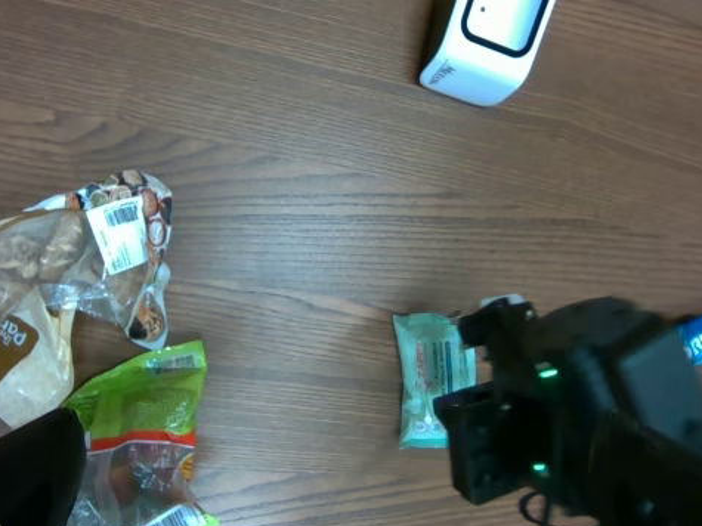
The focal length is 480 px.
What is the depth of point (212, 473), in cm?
41.7
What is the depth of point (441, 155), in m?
0.479
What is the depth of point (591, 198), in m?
0.525
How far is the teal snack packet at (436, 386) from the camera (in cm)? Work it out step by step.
Real span ≈ 13.2 cm
Opposite edges: (433, 314), (439, 447)
Span in the image = √((439 − 433)² + (447 − 314)²) = 133 px
Depth = focal length × real span / span in the image = 480 × 13.2 / 133 = 47.6 cm
